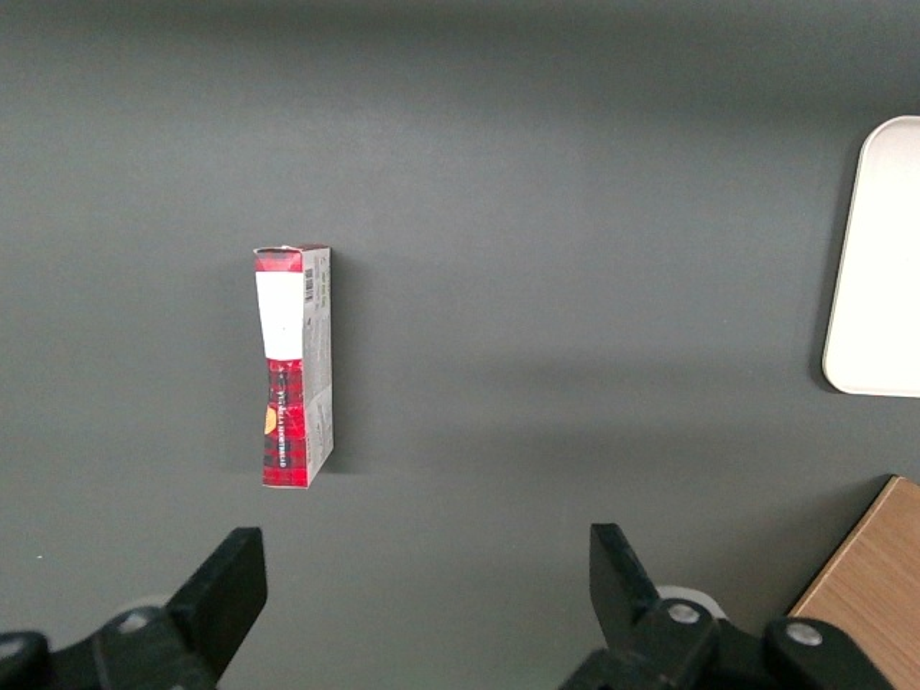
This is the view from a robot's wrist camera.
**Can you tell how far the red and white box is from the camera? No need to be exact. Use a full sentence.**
The distance between the lens and the red and white box is 434 mm.

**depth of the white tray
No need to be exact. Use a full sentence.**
Measured from the camera, the white tray is 544 mm away.

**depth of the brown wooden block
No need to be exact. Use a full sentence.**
Relative to the camera, the brown wooden block sits at a depth of 548 mm.

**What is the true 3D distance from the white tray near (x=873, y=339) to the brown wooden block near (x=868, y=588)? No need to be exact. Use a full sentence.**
As the crow flies, the white tray near (x=873, y=339) to the brown wooden block near (x=868, y=588) is 246 mm.

